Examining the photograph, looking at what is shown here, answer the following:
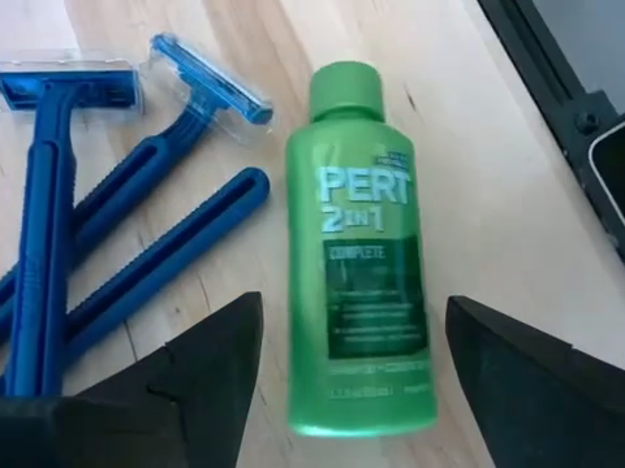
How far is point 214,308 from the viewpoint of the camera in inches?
4.78

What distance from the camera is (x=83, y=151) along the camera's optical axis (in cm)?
13.0

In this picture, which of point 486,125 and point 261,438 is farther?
point 486,125

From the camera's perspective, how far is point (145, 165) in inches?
4.81

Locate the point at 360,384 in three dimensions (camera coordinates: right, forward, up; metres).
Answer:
(0.011, 0.094, -0.034)

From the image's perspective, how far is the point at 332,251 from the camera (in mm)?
101

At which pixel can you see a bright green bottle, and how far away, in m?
(362,247), 0.101 m

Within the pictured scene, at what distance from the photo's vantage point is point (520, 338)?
7.8cm

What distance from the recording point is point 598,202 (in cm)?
13.3

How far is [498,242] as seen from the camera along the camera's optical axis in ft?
0.437

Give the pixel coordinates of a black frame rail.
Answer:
(574,117)

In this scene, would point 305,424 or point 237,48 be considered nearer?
point 305,424

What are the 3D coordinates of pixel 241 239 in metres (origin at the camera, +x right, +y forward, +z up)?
(-0.021, 0.127, -0.002)

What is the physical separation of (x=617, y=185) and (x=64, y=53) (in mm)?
178

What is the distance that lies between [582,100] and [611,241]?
4.9cm

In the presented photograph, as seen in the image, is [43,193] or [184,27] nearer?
[43,193]

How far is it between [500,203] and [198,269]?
3.85 inches

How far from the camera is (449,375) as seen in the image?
0.400 feet

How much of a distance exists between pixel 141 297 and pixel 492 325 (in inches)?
3.46
